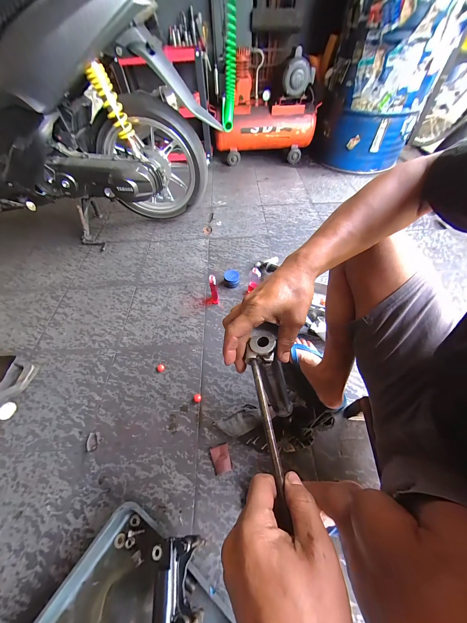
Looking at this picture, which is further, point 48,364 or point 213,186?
point 213,186

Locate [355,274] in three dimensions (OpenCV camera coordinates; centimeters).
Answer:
(22.8, -6.9, 40.8)

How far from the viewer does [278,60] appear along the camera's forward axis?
1345mm

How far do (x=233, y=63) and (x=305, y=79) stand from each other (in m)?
0.42

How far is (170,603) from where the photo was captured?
38.7 cm

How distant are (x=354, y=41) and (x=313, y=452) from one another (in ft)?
6.19

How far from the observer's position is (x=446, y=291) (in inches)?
33.70

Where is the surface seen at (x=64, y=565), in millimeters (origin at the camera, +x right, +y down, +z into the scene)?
(-353, 530, 454)

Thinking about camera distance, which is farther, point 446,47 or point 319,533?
point 446,47

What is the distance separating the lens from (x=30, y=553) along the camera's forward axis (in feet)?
1.52

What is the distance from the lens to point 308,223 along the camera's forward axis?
1.13 m

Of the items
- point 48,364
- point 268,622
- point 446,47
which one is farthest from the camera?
point 446,47

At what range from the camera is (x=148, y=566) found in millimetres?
440

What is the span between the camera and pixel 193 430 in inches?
23.46

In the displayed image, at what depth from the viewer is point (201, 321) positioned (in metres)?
0.80

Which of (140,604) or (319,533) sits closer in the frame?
(319,533)

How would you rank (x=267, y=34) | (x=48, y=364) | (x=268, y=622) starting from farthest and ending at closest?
(x=267, y=34) → (x=48, y=364) → (x=268, y=622)

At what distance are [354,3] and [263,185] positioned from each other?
873 mm

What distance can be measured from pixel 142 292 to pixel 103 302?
0.508 feet

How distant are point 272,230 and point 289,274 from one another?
92.3cm

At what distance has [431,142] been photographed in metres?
1.63

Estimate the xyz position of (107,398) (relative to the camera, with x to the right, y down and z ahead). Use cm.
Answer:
(-37.6, 26.1, 65.2)

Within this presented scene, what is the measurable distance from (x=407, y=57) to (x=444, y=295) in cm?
117.9
